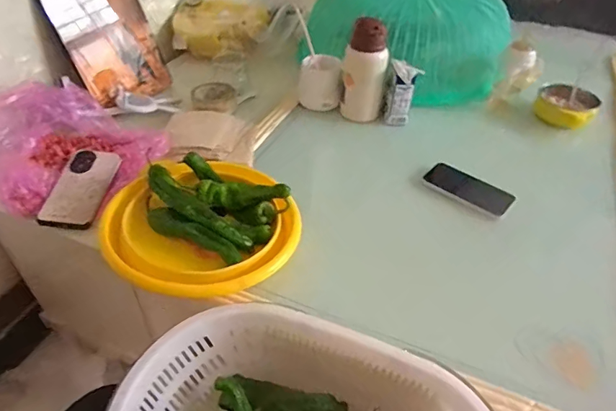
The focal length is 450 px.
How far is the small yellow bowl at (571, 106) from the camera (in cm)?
89.8
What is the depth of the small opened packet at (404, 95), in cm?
84.8
